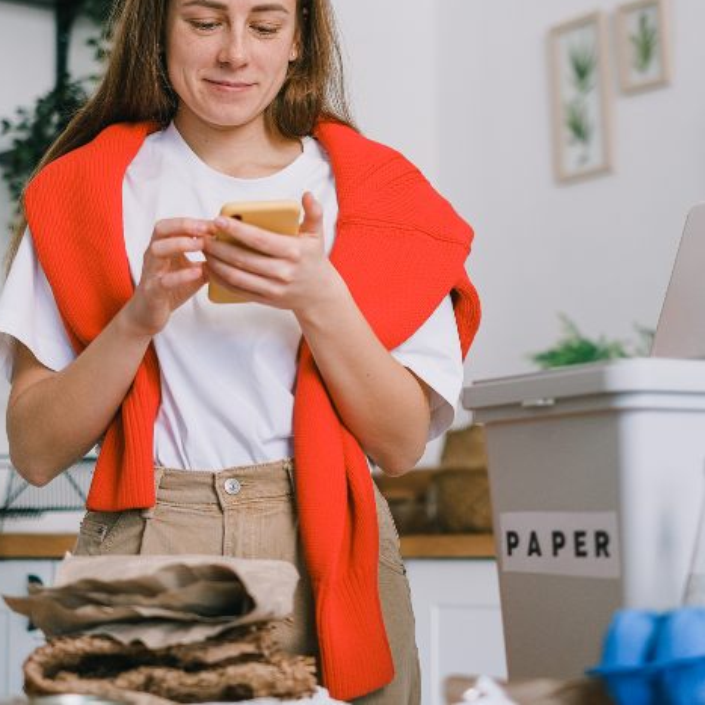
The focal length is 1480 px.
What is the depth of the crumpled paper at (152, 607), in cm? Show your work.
Edges: (2, 600), (294, 600)
Real size: about 17.7 cm
Apparent size = 294 - 2 = 292 px
Distance = focal length * real size / apparent size = 1480 * 17.7 / 292 = 89.7 cm
